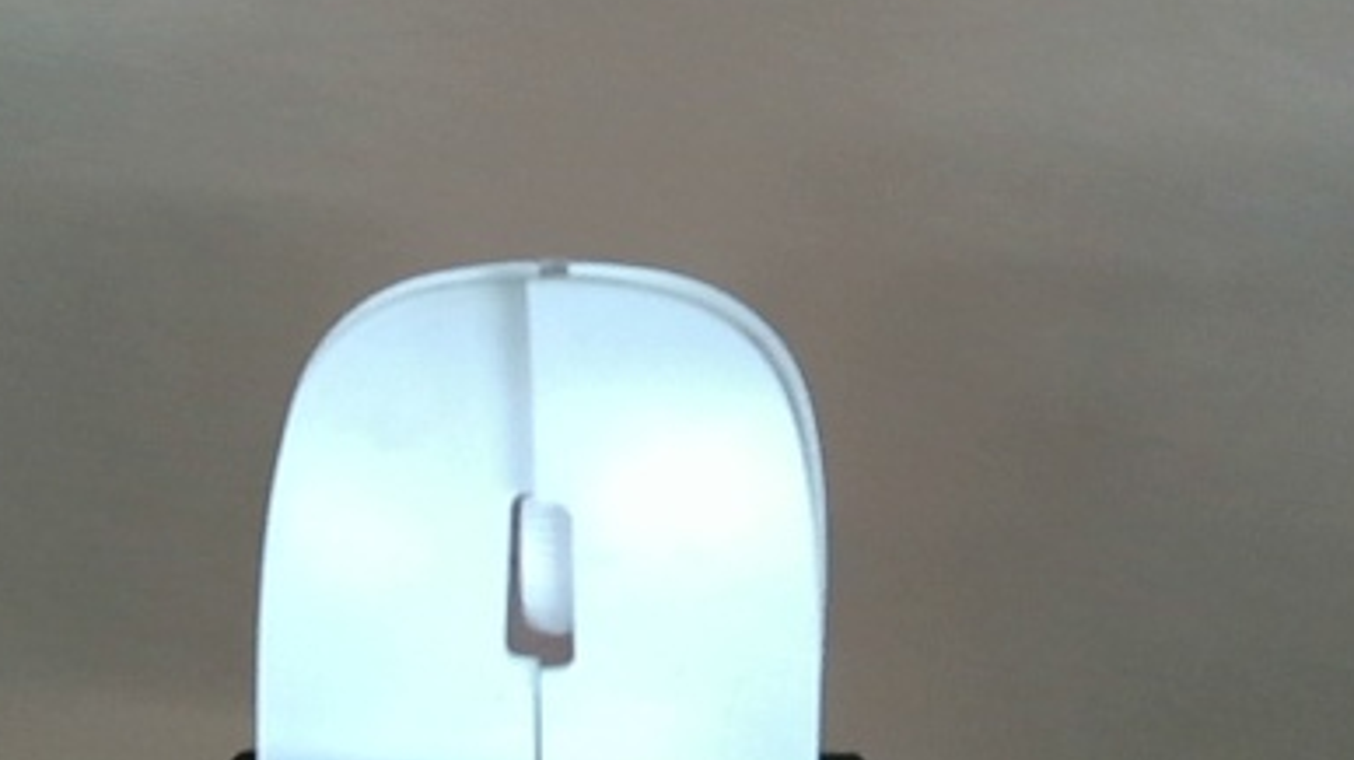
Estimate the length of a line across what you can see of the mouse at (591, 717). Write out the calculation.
Physical size ~ 5.8 cm
Endpoints: (257, 717), (816, 717)
Size in pixels = 816 - 257 = 559 px
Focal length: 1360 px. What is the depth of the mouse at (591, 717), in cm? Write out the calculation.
Depth = focal length * physical size / size in pixels = 1360 * 5.8 / 559 = 14.1 cm
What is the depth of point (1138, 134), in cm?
28.3
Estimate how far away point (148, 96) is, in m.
0.289
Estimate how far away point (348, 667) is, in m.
0.141
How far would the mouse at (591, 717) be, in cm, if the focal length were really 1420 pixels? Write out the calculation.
Depth = focal length * physical size / size in pixels = 1420 * 5.8 / 559 = 14.7 cm
